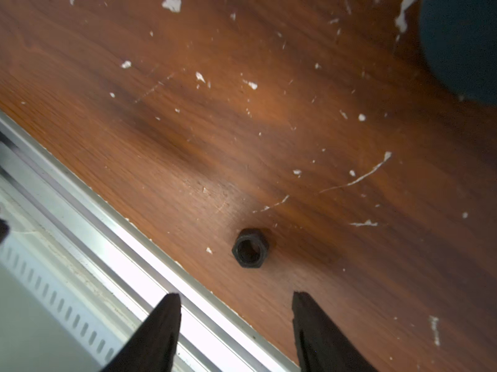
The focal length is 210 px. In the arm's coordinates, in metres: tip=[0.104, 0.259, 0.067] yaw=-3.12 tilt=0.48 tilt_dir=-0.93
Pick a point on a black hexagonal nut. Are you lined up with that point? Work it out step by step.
Black hexagonal nut: pixel (249, 249)
Spot straight below the gripper: (255, 269)
Gap right in the image ≈ -0.005 m
Gap up in the image ≈ 0.010 m
Image right, in the arm's axes = (cos(yaw), sin(yaw)) = (cos(-3.12), sin(-3.12)) = (-1.000, -0.022)
Image up, in the arm's axes = (-sin(yaw), cos(yaw)) = (0.022, -1.000)
Move = gap right × image right + gap up × image up = -0.005 × (-1.000, -0.022) + 0.010 × (0.022, -1.000) = (0.005, -0.010) m
Goal = tip + move = (0.104, 0.259) + (0.005, -0.010) = (0.109, 0.249) m
Length of the move = √(0.005² + (-0.010)²) = 0.011 m
Lined up (within 0.02 m)? 0.011 < 0.02, so yes
